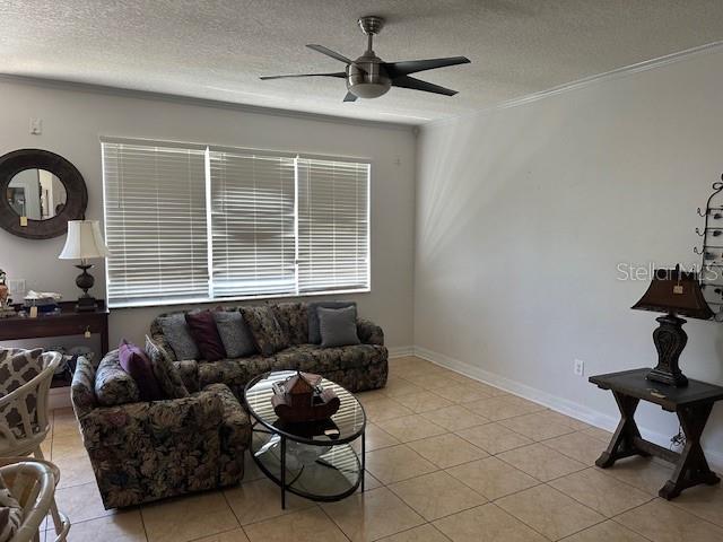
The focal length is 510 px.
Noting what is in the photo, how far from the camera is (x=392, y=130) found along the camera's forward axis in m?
5.85

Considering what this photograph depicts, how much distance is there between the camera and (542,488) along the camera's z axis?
3.05m

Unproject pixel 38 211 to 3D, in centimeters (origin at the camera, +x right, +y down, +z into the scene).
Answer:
(-266, -49, 422)

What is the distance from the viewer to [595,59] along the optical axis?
346 cm

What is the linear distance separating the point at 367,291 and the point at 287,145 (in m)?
1.85

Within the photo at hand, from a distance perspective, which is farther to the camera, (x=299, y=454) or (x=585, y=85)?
(x=585, y=85)

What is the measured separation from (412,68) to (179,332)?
9.72 feet

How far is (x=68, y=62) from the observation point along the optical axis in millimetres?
3689

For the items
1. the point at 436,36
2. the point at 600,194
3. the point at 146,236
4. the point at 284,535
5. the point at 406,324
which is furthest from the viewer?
the point at 406,324

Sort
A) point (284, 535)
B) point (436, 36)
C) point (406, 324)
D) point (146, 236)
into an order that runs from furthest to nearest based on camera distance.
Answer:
point (406, 324), point (146, 236), point (436, 36), point (284, 535)

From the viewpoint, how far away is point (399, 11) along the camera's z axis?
2.72 meters

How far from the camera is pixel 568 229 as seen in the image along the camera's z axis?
4207 mm

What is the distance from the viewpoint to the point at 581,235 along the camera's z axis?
411 centimetres

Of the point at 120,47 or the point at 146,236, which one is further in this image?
the point at 146,236

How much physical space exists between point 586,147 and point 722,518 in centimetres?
264

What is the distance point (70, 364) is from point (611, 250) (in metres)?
4.34

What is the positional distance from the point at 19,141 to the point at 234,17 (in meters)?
2.50

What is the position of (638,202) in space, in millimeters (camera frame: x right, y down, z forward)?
(1999, -493, 3684)

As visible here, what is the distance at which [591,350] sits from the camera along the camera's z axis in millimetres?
4043

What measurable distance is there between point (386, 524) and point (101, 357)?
295cm

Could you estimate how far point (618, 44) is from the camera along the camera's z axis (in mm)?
3186

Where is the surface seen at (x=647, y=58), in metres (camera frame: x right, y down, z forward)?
(1.93, -1.43, 3.44)

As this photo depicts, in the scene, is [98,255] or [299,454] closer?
[299,454]
